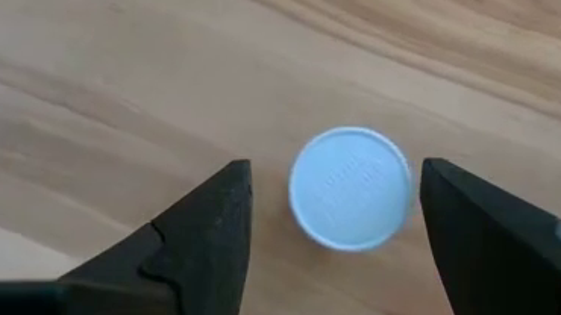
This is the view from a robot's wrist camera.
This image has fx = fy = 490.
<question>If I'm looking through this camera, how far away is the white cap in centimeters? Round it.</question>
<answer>about 10 centimetres</answer>
